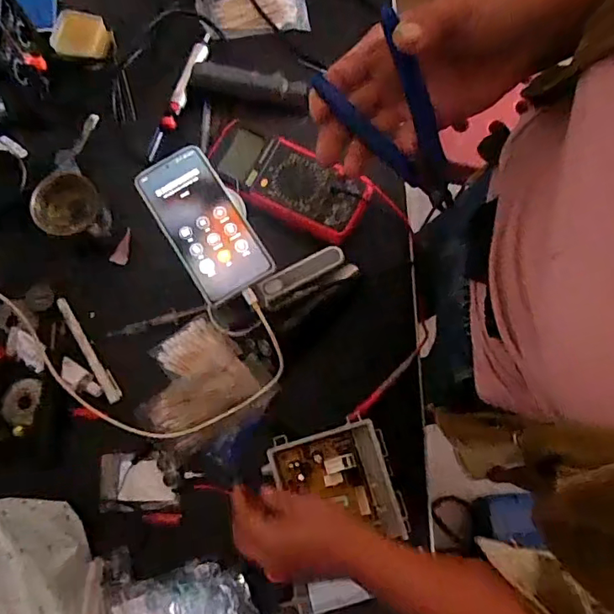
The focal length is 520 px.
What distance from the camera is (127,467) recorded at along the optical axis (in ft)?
1.77

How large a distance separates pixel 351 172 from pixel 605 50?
0.479 feet

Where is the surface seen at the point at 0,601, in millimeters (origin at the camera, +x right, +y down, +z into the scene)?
(-237, 228, 402)

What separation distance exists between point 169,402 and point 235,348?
0.09 meters

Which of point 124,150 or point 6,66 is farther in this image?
point 124,150

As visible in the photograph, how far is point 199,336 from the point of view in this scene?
21.99 inches

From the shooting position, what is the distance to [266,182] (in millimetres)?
587

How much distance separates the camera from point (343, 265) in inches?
22.63

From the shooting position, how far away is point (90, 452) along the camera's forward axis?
0.54 m

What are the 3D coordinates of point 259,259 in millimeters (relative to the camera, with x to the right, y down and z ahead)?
(-48, -48, 521)

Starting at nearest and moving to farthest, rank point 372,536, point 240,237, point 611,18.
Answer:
point 611,18
point 372,536
point 240,237

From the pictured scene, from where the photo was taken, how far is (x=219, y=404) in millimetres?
533

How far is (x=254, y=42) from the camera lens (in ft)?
2.16

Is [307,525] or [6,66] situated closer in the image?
[307,525]

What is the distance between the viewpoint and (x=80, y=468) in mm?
533

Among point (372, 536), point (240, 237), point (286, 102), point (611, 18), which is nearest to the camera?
point (611, 18)

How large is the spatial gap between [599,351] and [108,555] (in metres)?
0.48

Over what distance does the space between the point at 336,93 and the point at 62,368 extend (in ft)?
1.32

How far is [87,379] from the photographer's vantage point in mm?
545

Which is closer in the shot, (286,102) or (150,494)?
(150,494)

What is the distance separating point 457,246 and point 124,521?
423 mm

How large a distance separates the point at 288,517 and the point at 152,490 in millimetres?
168

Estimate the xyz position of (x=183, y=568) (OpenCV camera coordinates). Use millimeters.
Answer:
(-119, 252, 501)
